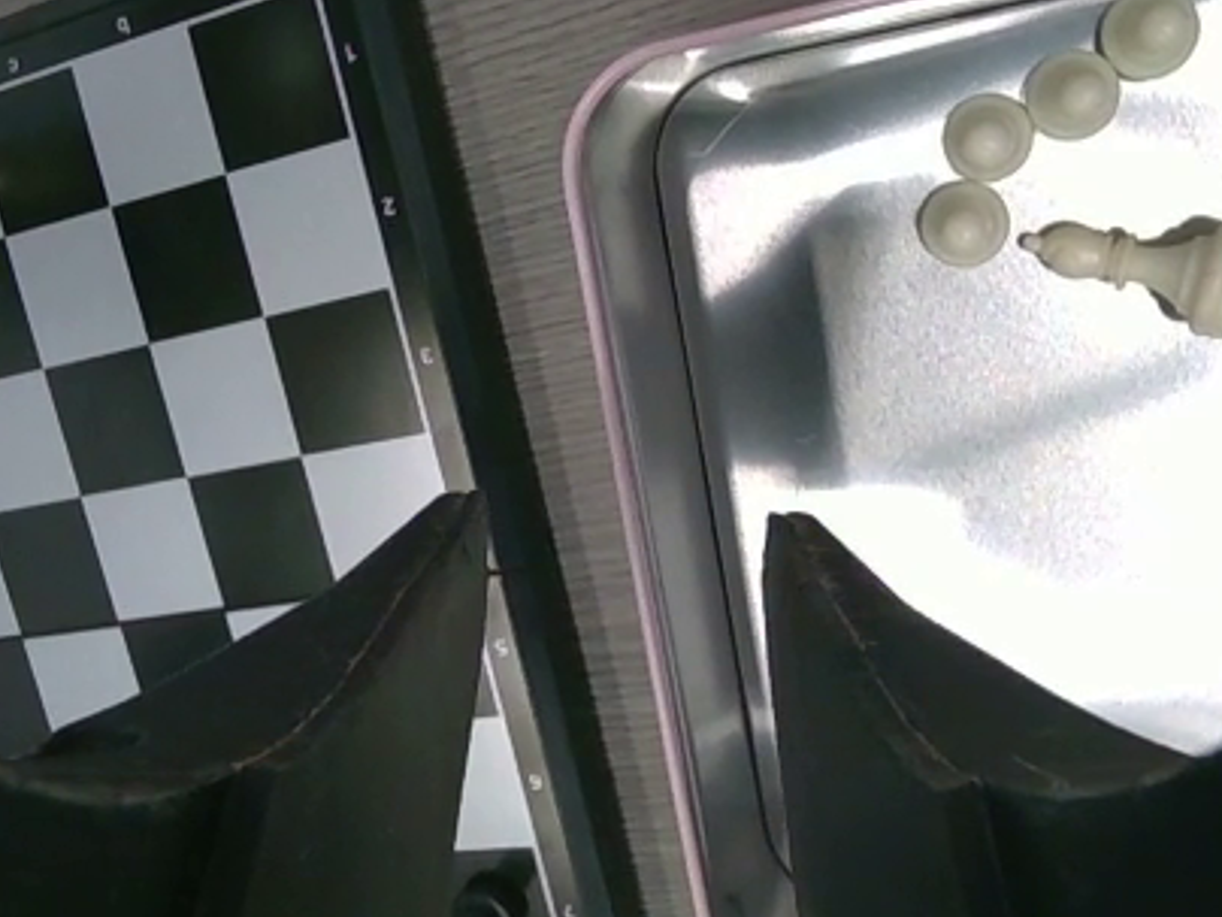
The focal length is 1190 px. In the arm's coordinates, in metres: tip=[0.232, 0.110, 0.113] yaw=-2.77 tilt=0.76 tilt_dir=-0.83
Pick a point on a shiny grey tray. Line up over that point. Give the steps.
Shiny grey tray: pixel (654, 364)
Going straight down, the gripper lands at: (785, 402)
Error right in the image ≈ -0.021 m
Error up in the image ≈ 0.009 m
Image right, in the arm's axes = (cos(yaw), sin(yaw)) = (cos(-2.77), sin(-2.77)) = (-0.932, -0.363)
Image up, in the arm's axes = (-sin(yaw), cos(yaw)) = (0.363, -0.932)
Move = error right · image right + error up · image up = -0.021 · (-0.932, -0.363) + 0.009 · (0.363, -0.932) = (0.023, -0.001) m
Goal = tip + move = (0.232, 0.110) + (0.023, -0.001) = (0.255, 0.109) m
Distance to move = √(0.023² + (-0.001)²) = 0.023 m
Already lined up (within 0.02 m)? 0.023 ≥ 0.02, so no
